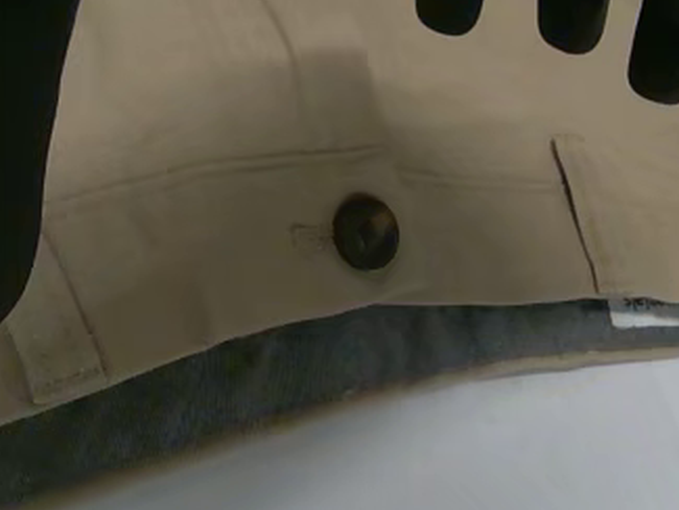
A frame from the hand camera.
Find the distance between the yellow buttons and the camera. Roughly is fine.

I can't see the yellow buttons here.

